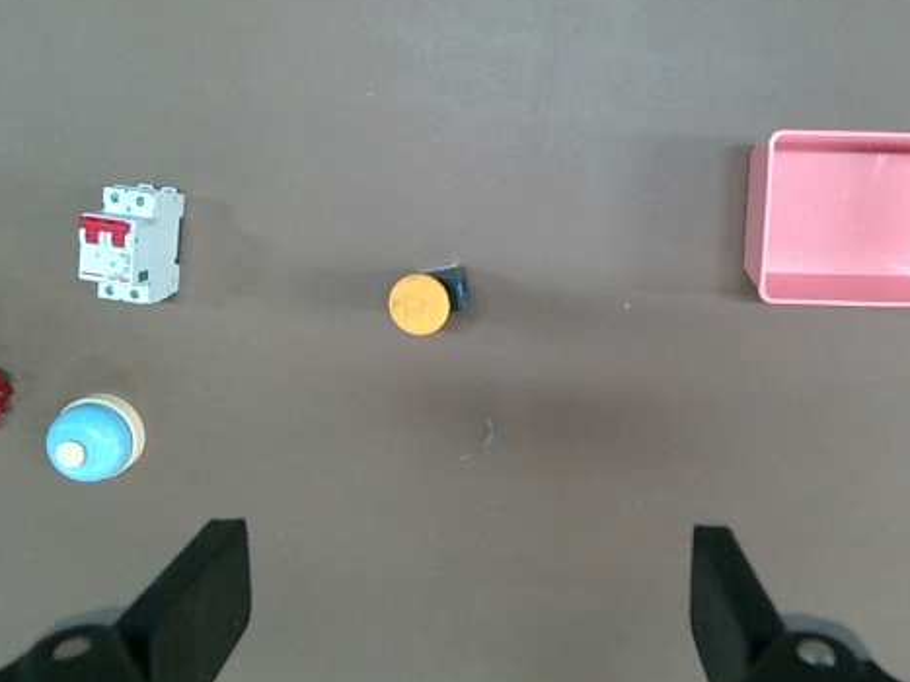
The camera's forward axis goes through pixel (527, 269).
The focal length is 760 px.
- Provide the 3D position vector of the yellow button in the camera's frame, axes x right, y down, z forward, in centimeters.
= (-6.8, 2.3, 47.8)
